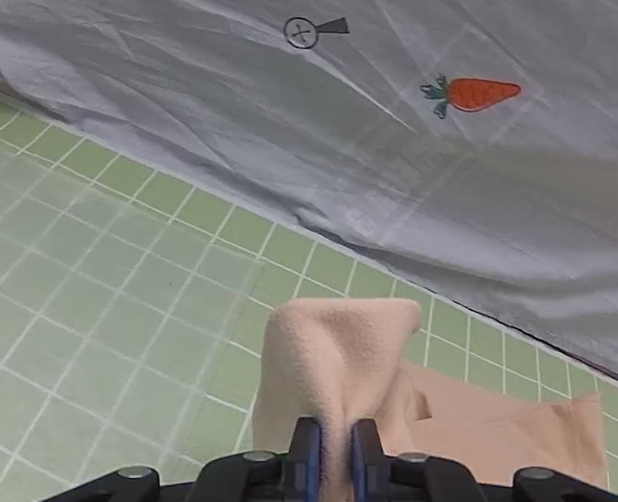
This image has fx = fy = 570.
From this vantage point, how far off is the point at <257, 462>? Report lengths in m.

Estimated at 0.102 metres.

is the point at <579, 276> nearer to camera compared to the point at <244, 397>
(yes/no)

No.

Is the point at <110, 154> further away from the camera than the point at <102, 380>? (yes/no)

Yes.

